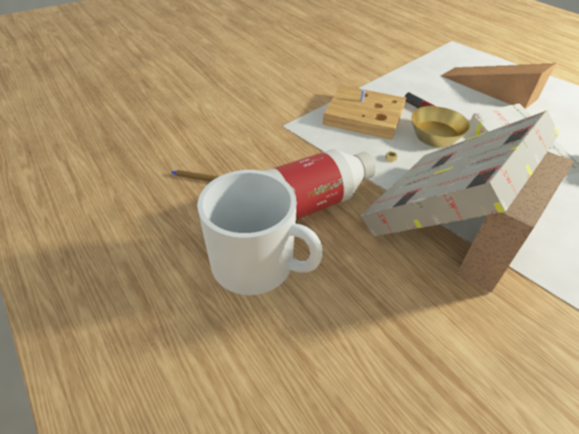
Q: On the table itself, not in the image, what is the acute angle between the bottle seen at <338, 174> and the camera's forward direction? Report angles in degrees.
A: 60 deg
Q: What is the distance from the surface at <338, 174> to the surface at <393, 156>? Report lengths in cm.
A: 12.1cm
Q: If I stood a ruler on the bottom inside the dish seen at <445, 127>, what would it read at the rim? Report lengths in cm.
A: 1.7cm
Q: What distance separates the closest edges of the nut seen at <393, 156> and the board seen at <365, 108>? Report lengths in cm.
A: 3.4cm
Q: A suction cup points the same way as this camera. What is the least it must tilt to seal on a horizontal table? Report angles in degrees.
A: 44 deg
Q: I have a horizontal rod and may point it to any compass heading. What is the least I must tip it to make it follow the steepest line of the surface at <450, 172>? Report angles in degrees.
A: 46 deg
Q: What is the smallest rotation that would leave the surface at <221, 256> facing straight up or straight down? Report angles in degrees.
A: 89 deg
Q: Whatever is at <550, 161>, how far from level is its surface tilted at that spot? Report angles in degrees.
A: 0 deg
